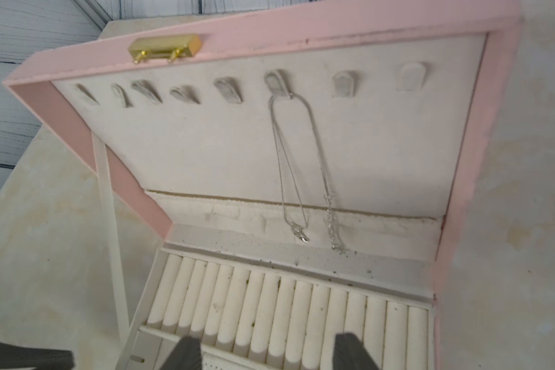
<question>If you kept only the pixel columns with index below width / 2, would the gold clasp still be visible?</question>
<answer>yes</answer>
<question>Poking the gold clasp so it drifts away from the lid: left or right side, as the camera sees it?</question>
<answer>right</answer>
<question>Relative to the gripper, which way, right or left in the camera view, is the lid's sideways misalignment?</question>
<answer>right</answer>
